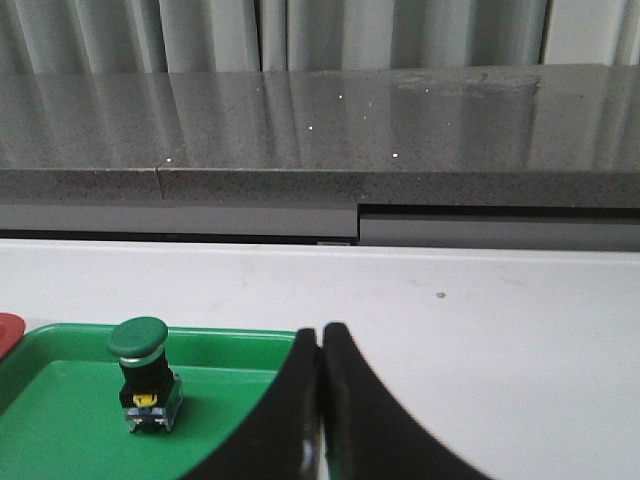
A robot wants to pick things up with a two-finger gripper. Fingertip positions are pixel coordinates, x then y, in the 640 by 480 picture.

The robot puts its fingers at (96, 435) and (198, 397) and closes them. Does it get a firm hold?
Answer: No

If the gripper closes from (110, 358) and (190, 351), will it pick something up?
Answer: Yes

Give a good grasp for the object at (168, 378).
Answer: [[98, 388], [191, 356]]

